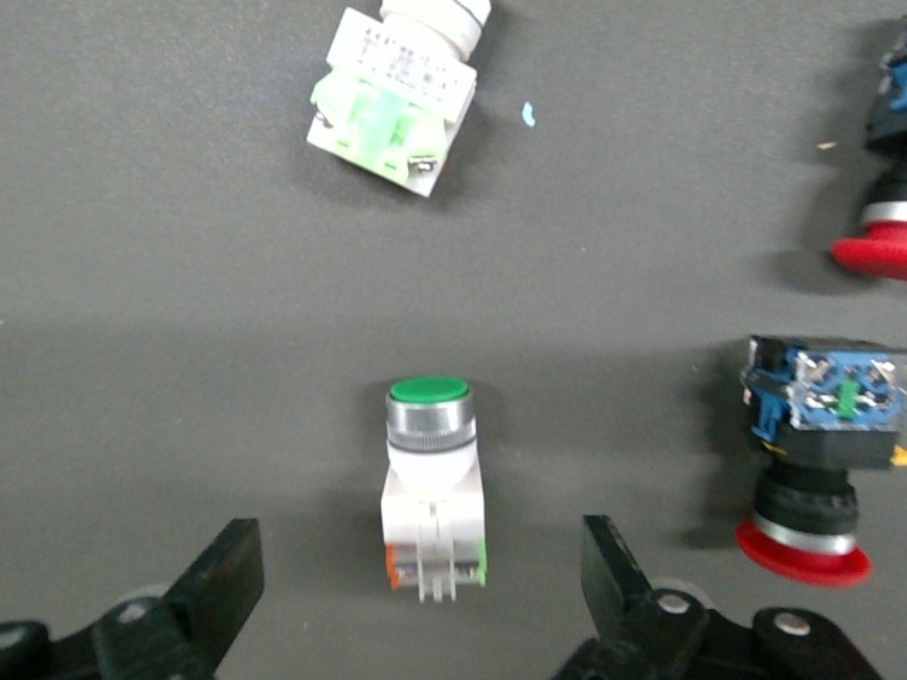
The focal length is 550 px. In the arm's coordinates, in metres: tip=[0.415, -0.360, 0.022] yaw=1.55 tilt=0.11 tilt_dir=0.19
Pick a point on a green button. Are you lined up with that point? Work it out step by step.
Green button: pixel (432, 388)
Going straight down, the gripper lands at: (423, 553)
Error right in the image ≈ 0.004 m
Error up in the image ≈ 0.046 m
Image right, in the arm's axes = (cos(yaw), sin(yaw)) = (cos(1.55), sin(1.55)) = (0.021, 1.000)
Image up, in the arm's axes = (-sin(yaw), cos(yaw)) = (-1.000, 0.021)
Move = error right × image right + error up × image up = 0.004 × (0.021, 1.000) + 0.046 × (-1.000, 0.021) = (-0.046, 0.005) m
Goal = tip + move = (0.415, -0.360) + (-0.046, 0.005) = (0.369, -0.355) m
Distance to move = √((-0.046)² + 0.005²) = 0.046 m
Lined up (within 0.02 m)? 0.046 ≥ 0.02, so no
